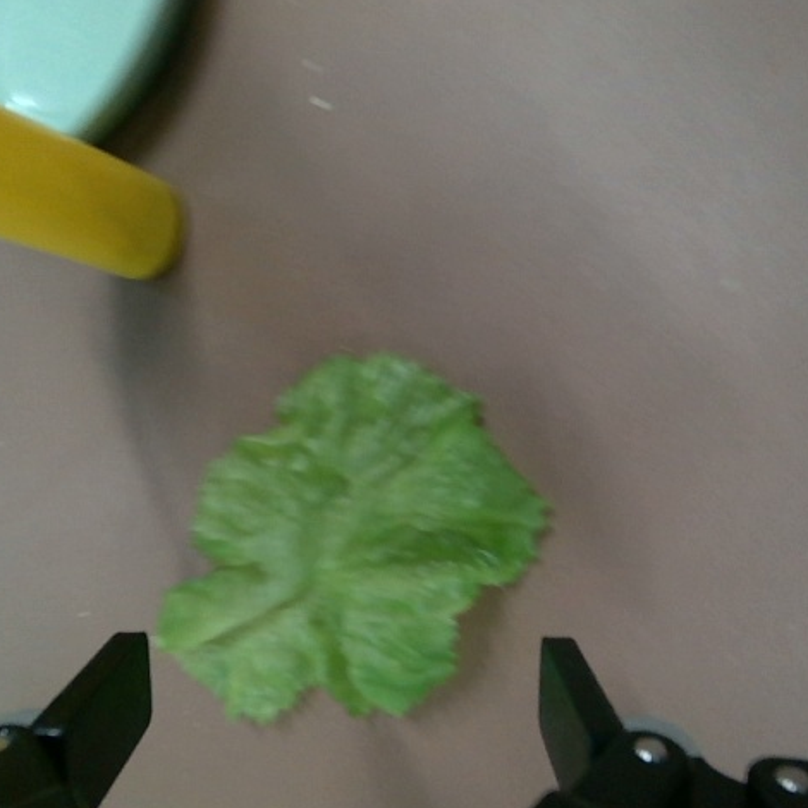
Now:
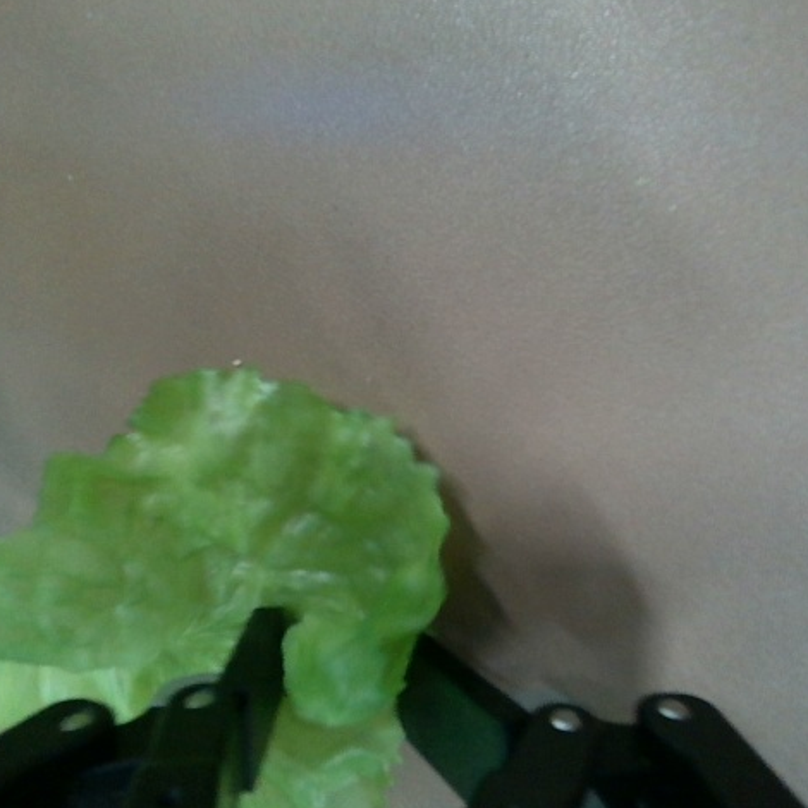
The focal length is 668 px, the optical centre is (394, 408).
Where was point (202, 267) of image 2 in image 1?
[341, 288]
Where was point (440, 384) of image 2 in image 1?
[466, 368]
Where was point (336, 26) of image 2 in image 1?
[440, 166]
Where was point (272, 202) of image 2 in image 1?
[388, 255]
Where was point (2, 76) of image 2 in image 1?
[249, 171]
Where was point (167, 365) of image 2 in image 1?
[308, 344]
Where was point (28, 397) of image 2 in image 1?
[219, 357]
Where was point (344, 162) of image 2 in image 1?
[432, 238]
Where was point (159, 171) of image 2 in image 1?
[327, 232]
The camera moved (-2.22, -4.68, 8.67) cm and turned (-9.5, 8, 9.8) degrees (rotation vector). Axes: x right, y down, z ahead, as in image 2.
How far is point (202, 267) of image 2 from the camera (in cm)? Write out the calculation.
In image 1: (341, 288)
Lens distortion: small
With the camera's turn undone = (341, 288) rotated by (9.5, -8, -9.8) degrees = (210, 185)
Disparity in y = 185 − 267 = -82 px
Pixels from centre = 185 − 408 = -223 px
Depth = (focal length × move down − pixels from centre × move ahead) ÷ disparity = (668 × (-4.68) − (-223) × 8.67) ÷ (-82) = (-3126.24 − (-1933.41)) ÷ (-82) = -1192.83 ÷ (-82) = 14.5 cm
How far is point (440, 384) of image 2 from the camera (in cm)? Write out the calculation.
In image 1: (466, 368)
Lens distortion: small
With the camera's turn undone = (466, 368) rotated by (9.5, -8, -9.8) degrees = (356, 251)
Disparity in y = 251 − 384 = -133 px
Pixels from centre = 251 − 408 = -157 px
Depth = (focal length × move down − pixels from centre × move ahead) ÷ disparity = (668 × (-4.68) − (-157) × 8.67) ÷ (-133) = (-3126.24 − (-1361.19)) ÷ (-133) = -1765.05 ÷ (-133) = 13.3 cm
